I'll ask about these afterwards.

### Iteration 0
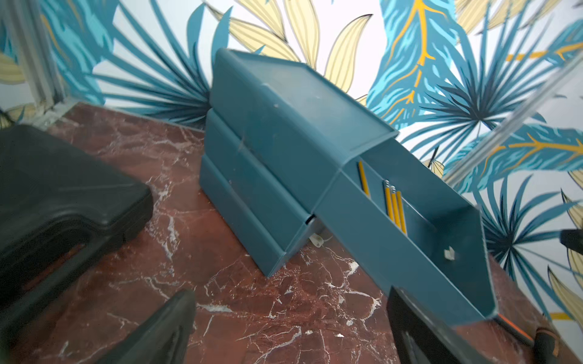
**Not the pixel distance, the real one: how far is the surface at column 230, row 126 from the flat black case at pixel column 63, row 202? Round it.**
Around 19 cm.

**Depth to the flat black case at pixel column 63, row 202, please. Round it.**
Maybe 22 cm.


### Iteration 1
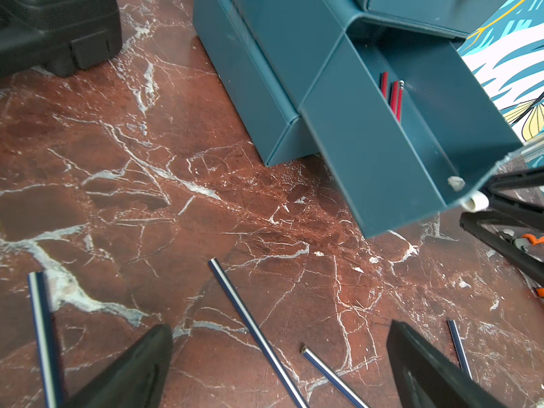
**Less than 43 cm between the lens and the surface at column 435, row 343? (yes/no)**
Yes.

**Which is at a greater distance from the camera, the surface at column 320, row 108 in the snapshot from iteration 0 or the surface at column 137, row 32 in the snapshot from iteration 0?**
Farther: the surface at column 137, row 32 in the snapshot from iteration 0

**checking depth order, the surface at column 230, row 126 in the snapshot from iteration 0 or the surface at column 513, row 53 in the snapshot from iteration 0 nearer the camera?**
Going with the surface at column 230, row 126 in the snapshot from iteration 0.

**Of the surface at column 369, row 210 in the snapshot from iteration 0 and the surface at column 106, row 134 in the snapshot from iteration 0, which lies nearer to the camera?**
Looks like the surface at column 369, row 210 in the snapshot from iteration 0.

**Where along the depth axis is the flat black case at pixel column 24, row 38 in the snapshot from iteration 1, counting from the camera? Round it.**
Approximately 16 cm.

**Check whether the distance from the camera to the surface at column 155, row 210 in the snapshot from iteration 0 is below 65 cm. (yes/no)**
Yes.

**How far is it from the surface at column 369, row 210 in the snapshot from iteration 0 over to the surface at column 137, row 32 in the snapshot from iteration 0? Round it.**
approx 50 cm

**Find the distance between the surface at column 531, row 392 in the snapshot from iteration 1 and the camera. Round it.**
Estimated at 27 cm.

